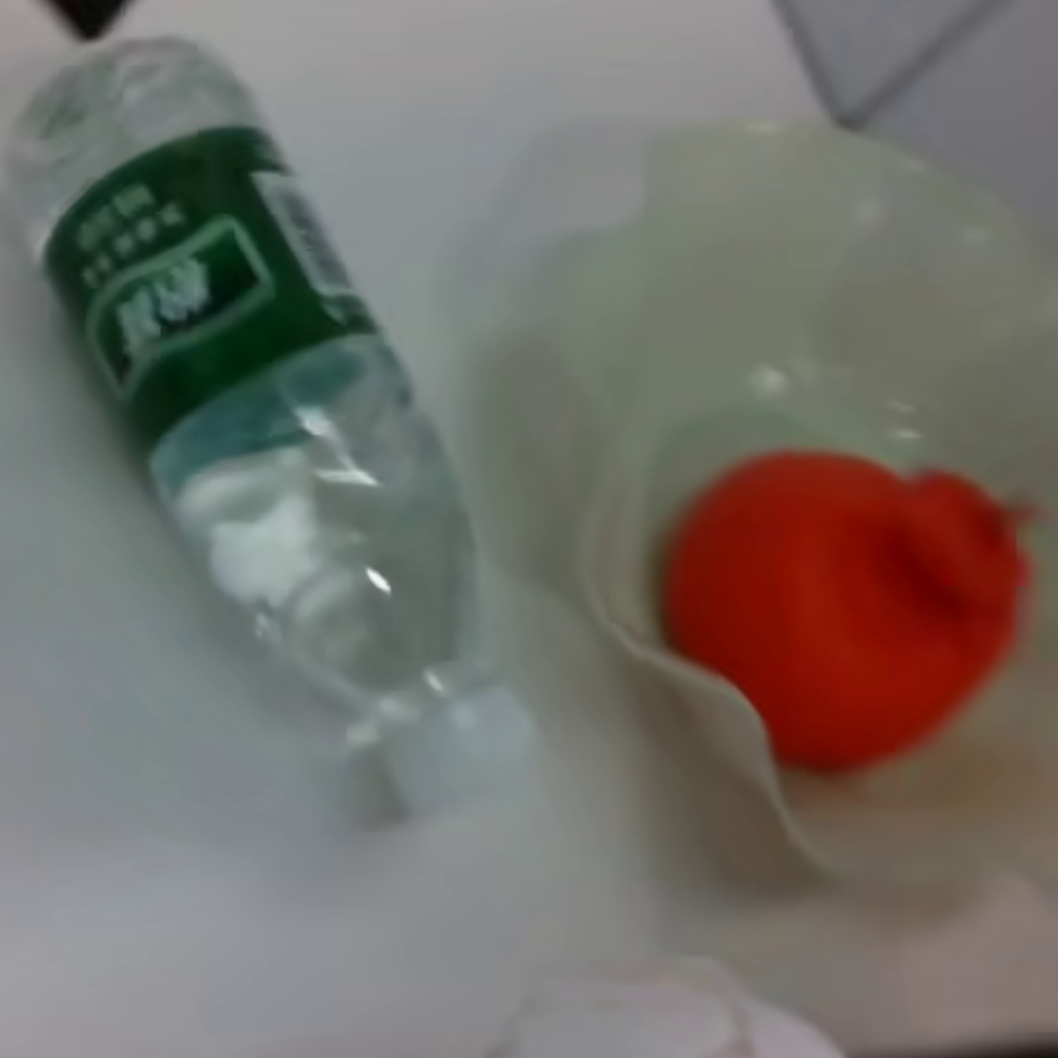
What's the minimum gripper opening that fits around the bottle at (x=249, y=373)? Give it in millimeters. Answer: Approximately 58 millimeters.
